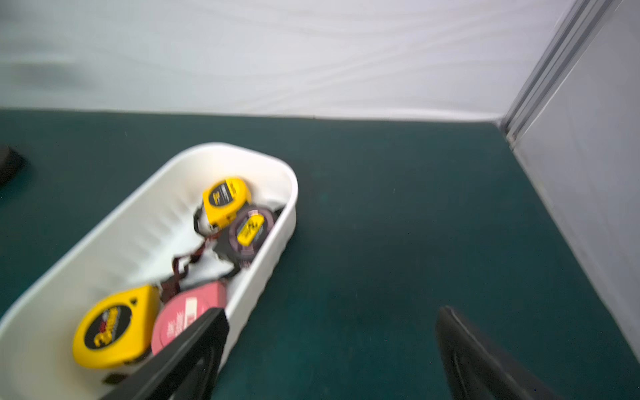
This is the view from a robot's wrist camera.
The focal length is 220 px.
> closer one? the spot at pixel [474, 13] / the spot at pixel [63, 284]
spot at pixel [63, 284]
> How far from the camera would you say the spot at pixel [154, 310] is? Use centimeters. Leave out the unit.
21.8
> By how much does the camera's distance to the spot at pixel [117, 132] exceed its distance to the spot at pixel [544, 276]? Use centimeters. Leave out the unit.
15.9
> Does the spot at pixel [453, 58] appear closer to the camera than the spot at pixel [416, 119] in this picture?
Yes
